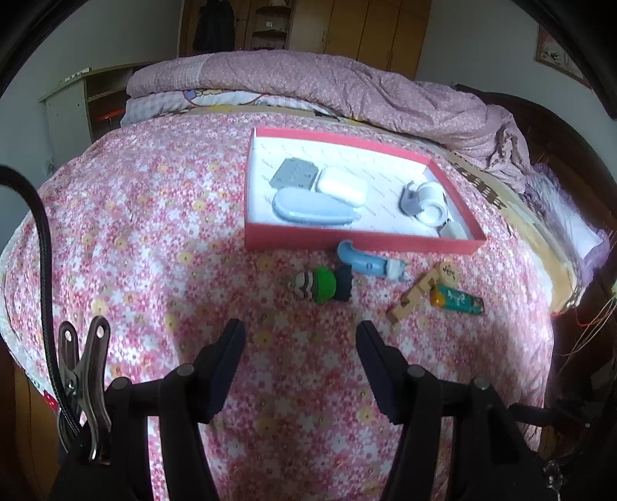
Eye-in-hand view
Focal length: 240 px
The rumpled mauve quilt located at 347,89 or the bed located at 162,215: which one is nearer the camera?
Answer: bed
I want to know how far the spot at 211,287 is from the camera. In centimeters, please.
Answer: 17.1
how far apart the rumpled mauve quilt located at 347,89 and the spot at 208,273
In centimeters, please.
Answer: 77.0
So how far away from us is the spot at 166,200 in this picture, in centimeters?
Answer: 21.1
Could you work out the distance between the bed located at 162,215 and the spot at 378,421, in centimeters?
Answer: 25.7
